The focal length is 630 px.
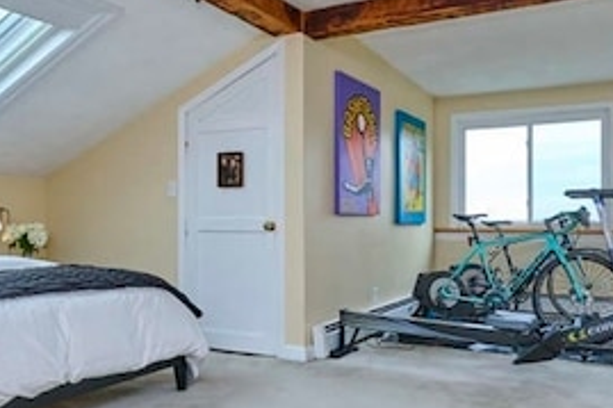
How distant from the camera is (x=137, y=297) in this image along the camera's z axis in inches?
133

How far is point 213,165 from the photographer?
4.91 m

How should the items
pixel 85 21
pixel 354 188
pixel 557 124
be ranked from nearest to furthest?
pixel 85 21 < pixel 354 188 < pixel 557 124

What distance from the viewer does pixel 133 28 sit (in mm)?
4146

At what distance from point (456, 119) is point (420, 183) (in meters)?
0.95

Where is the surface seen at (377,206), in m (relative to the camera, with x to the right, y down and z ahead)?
(0.62, 0.02, 5.49)

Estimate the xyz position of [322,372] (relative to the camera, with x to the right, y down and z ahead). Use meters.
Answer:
(0.11, 1.08, 4.06)

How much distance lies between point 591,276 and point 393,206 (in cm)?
178

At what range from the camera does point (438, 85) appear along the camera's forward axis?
20.7 feet

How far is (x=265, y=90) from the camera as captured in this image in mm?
4681

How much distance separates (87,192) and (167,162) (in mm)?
887

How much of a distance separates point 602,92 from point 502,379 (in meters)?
3.52

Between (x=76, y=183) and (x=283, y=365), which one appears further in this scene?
(x=76, y=183)

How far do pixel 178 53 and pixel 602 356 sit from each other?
143 inches

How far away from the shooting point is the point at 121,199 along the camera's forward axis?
5.35 m

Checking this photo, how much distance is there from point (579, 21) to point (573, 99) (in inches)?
75.7

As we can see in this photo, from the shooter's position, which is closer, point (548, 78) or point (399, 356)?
point (399, 356)

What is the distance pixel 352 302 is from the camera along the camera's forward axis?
5088 millimetres

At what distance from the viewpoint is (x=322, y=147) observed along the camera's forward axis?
15.4 ft

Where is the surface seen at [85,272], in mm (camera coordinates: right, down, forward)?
(-1170, 365, 3419)

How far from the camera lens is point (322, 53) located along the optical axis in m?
4.70

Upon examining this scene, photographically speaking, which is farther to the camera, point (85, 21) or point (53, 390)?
point (85, 21)

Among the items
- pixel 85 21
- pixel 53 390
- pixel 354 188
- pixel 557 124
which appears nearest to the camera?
pixel 53 390
